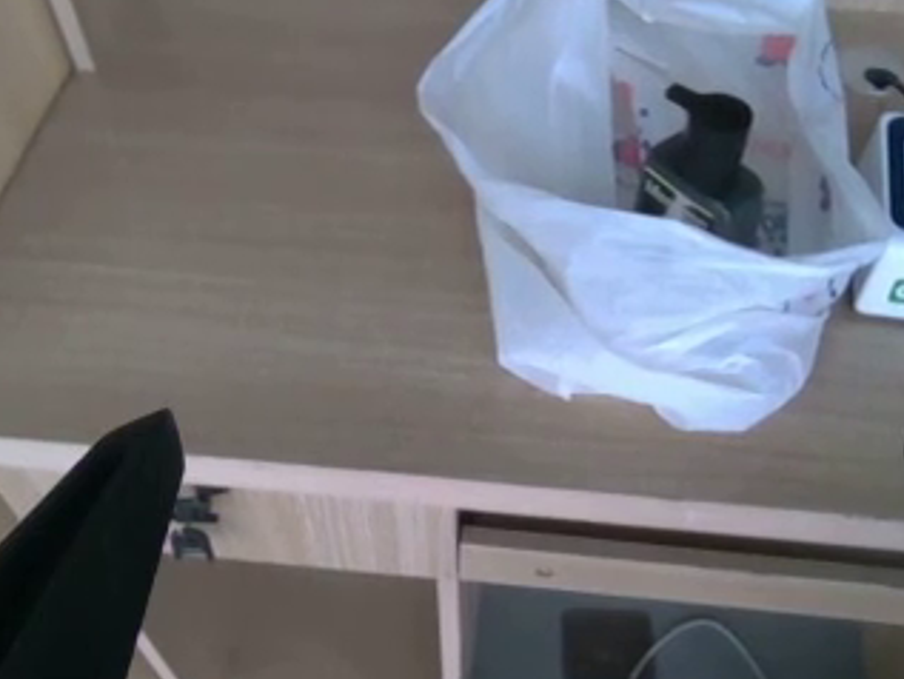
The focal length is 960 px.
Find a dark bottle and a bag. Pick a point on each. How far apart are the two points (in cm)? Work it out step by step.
Dark bottle: pixel (697, 186), depth ≈ 46.5 cm
Bag: pixel (654, 315), depth ≈ 45.1 cm
Difference across the image ≈ 7.0 cm
Depth difference = 46.5 - 45.1 = 1.4 cm
Total distance = sqrt(difference across the image^2 + depth difference^2) = sqrt(7.0^2 + 1.4^2) = 7.1 cm
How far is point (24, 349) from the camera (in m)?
0.531
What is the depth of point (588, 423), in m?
0.502
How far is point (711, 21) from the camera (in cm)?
59.6
